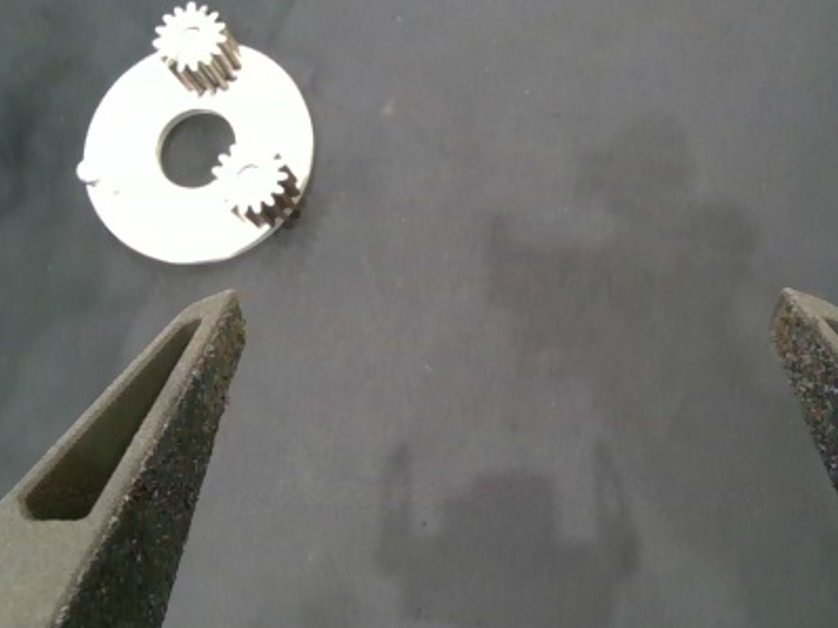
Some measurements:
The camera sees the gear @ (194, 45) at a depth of 37.4cm.
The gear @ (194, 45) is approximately 3.9cm in width.
